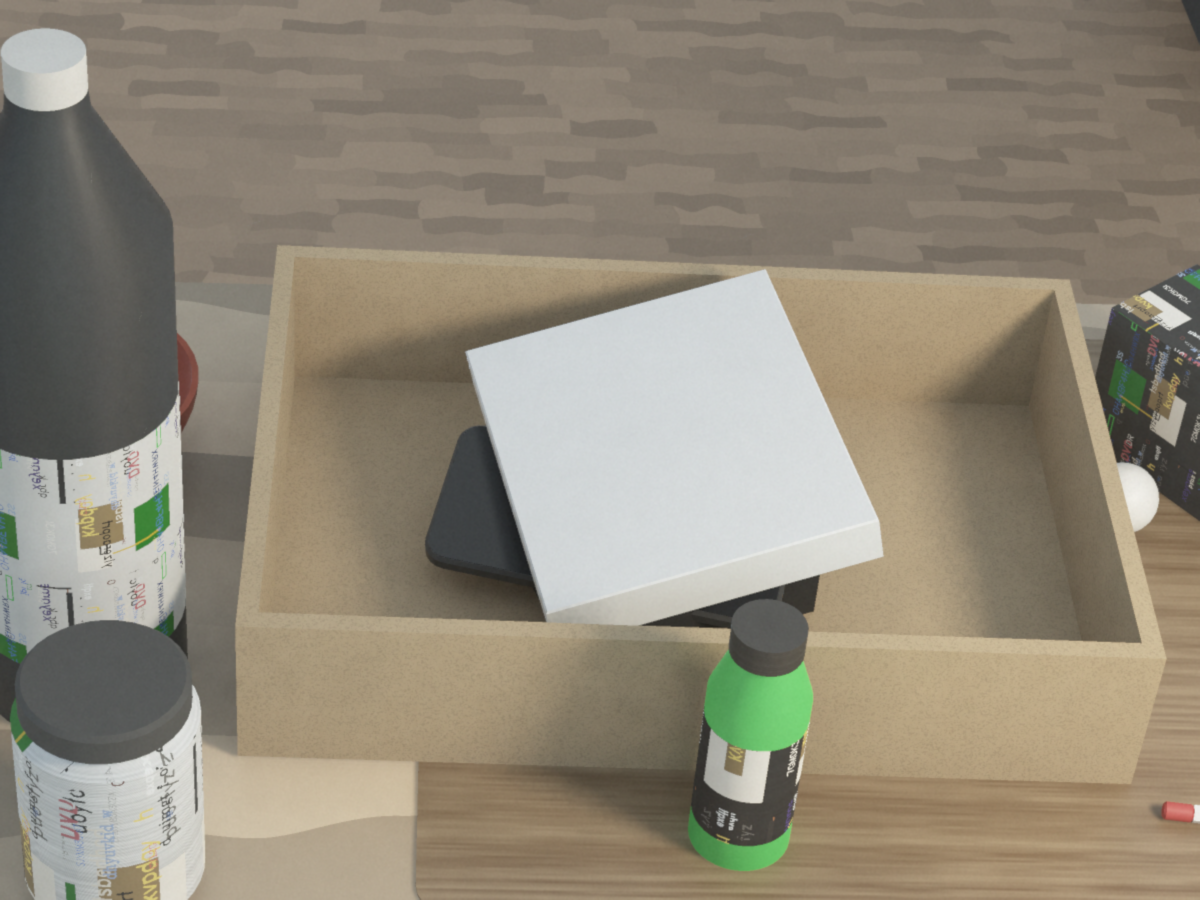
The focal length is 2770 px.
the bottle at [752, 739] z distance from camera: 42.7 inches
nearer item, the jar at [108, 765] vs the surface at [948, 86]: the jar at [108, 765]
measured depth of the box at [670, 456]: 47.6 inches
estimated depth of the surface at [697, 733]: 45.7 inches
